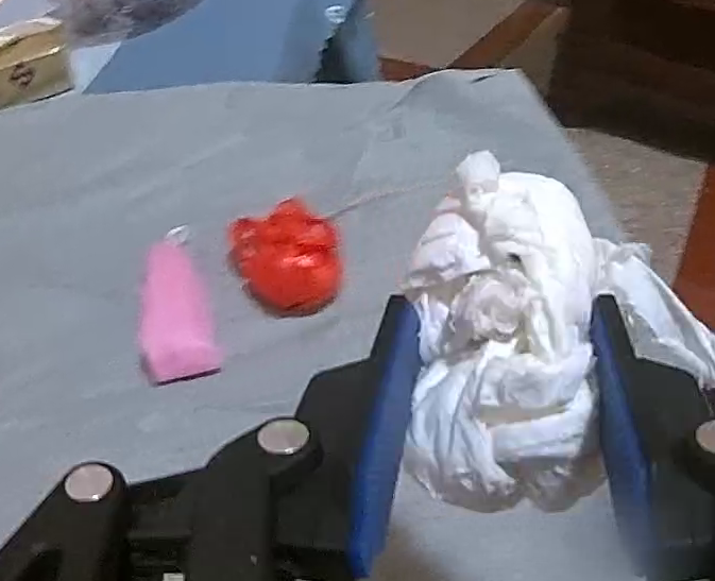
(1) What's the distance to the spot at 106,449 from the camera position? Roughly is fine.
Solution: 33 cm
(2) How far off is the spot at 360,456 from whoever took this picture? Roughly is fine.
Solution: 8 cm
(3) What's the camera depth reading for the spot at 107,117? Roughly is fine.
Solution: 57 cm
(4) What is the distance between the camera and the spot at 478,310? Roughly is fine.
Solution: 11 cm
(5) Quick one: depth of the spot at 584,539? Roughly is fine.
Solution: 26 cm
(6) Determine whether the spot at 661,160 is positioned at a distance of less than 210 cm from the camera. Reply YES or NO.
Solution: YES
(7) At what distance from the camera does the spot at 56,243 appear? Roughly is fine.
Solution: 45 cm
